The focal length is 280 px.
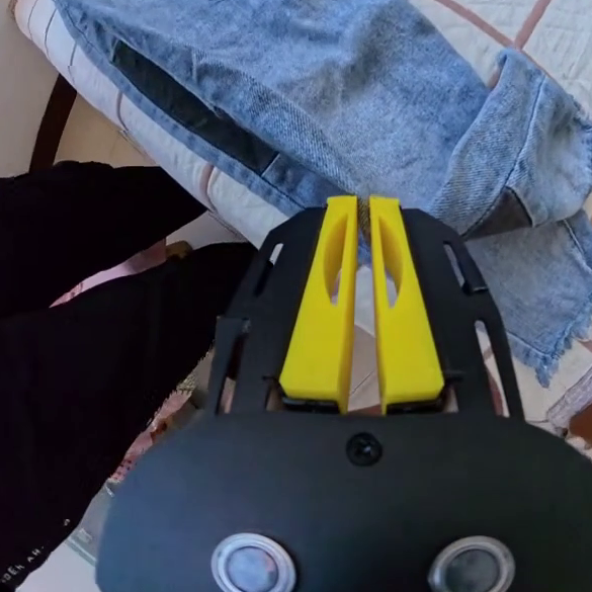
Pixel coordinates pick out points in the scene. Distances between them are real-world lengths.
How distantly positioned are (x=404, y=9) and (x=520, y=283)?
0.29 metres

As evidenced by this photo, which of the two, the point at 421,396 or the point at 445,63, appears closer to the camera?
the point at 421,396

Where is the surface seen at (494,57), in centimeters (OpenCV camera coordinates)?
(17.2, -21.9, 15.3)

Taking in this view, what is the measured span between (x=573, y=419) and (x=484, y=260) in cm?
26.6

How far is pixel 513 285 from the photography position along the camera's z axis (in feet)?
0.73

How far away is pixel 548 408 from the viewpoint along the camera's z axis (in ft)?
0.89

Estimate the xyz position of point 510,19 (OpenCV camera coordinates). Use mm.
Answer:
(191, -265, 129)

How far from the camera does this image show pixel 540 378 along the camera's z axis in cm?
23.3

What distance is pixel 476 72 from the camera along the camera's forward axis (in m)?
0.16

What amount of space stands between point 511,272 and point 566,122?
0.532 ft

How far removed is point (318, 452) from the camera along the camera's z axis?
53 mm

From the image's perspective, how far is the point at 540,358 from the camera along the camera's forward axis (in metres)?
0.23

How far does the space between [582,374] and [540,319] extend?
5.53 inches

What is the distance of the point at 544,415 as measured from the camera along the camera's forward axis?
0.28 m

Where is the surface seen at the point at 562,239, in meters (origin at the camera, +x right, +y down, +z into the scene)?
(0.257, -0.045, 0.191)

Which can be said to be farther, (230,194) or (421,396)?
(230,194)

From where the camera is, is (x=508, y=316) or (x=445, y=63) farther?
(x=508, y=316)

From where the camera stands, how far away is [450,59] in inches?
6.39

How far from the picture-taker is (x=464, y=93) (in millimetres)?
169

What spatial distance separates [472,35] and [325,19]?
0.14 meters

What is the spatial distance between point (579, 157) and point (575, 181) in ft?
0.10
